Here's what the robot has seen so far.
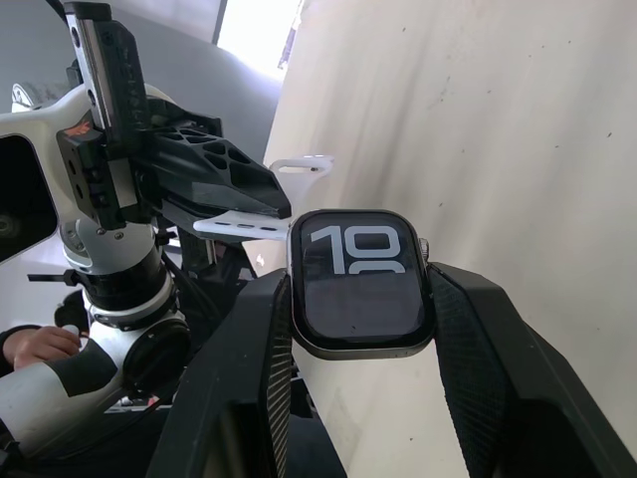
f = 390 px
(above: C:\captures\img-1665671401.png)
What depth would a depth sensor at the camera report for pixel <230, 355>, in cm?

6.5 cm

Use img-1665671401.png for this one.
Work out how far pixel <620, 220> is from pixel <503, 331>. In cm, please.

8.3 cm

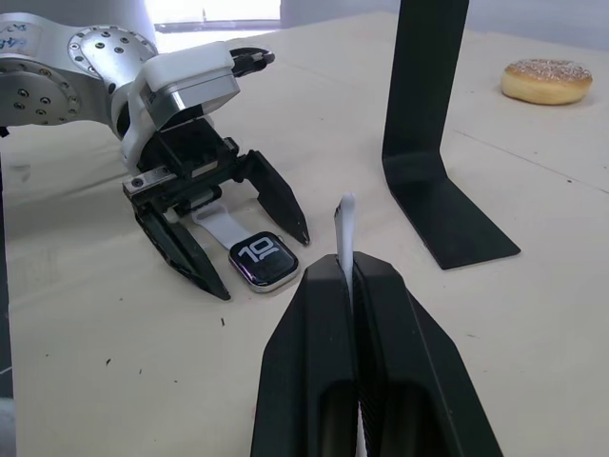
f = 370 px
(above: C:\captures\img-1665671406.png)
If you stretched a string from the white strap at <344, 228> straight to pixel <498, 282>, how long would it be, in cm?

16.9 cm

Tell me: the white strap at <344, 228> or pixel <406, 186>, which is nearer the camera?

the white strap at <344, 228>

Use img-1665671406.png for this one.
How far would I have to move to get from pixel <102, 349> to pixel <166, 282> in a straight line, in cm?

5.1 cm

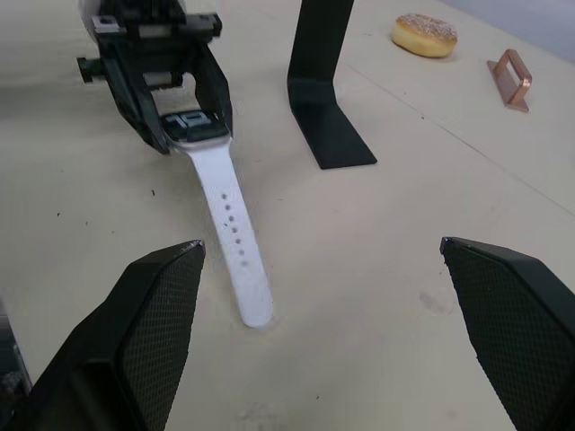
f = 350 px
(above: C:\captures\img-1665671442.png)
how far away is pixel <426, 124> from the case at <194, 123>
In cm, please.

27.0 cm

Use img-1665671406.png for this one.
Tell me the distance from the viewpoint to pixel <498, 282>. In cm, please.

22.0 cm

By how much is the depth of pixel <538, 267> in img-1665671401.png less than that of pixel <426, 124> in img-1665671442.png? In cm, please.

23.7 cm

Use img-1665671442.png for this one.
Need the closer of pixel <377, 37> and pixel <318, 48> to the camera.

pixel <318, 48>

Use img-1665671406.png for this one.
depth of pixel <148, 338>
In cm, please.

19.9 cm

